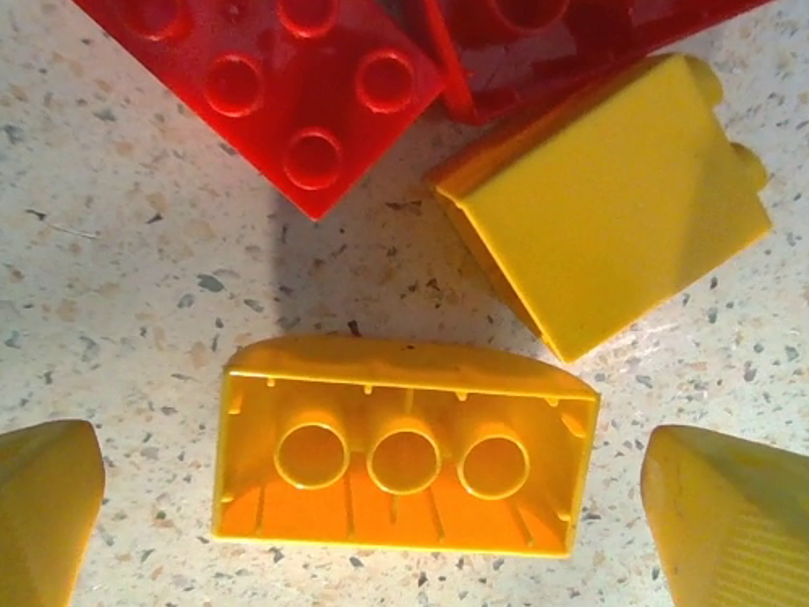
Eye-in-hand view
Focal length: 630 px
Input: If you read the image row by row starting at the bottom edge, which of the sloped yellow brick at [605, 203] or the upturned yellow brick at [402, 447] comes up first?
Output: The upturned yellow brick.
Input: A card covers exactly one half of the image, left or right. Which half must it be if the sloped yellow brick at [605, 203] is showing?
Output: Left.
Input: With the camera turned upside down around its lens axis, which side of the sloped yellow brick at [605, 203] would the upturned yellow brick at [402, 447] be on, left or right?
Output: Right.
